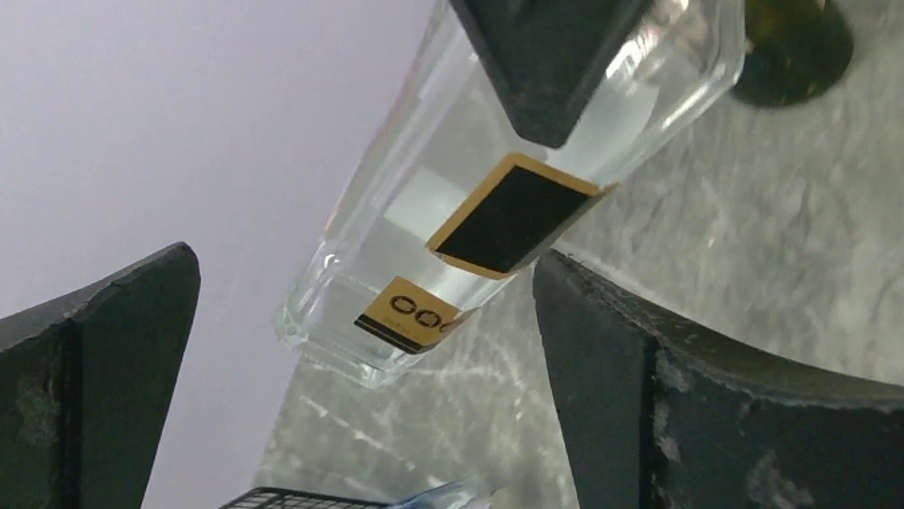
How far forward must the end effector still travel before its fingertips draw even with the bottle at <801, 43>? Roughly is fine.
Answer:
19 cm.
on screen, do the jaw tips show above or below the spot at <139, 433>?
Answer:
Above.
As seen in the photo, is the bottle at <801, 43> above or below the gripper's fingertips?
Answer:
Above.
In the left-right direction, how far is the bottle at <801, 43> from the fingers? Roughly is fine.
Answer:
Right 24 cm.
